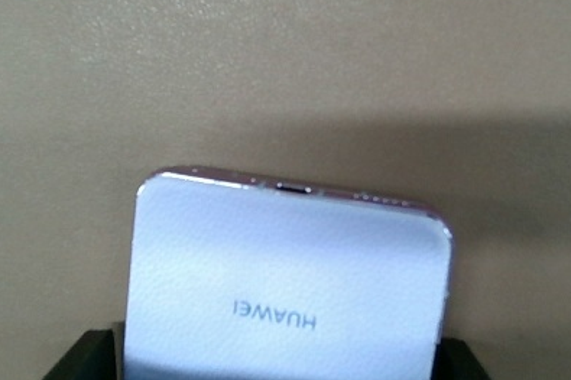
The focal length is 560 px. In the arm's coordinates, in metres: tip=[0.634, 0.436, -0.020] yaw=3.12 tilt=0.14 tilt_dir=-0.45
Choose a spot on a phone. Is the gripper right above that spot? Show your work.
Phone: pixel (284, 312)
Going straight down, the gripper lands at: (281, 348)
Error right in the picture: about 0.008 m
Error up in the picture: about 0.023 m
Picture right, in the arm's axes = (cos(yaw), sin(yaw)) = (cos(3.12), sin(3.12)) = (-1.000, 0.022)
Picture up, in the arm's axes = (-sin(yaw), cos(yaw)) = (-0.022, -1.000)
Move = error right * picture right + error up * picture up = 0.008 * (-1.000, 0.022) + 0.023 * (-0.022, -1.000) = (-0.009, -0.023) m
Target = tip + move = (0.634, 0.436) + (-0.009, -0.023) = (0.625, 0.413) m
Length of the move = sqrt((-0.009)^2 + (-0.023)^2) = 0.025 m
Lined up (within 0.02 m)? 0.025 >= 0.02, so no
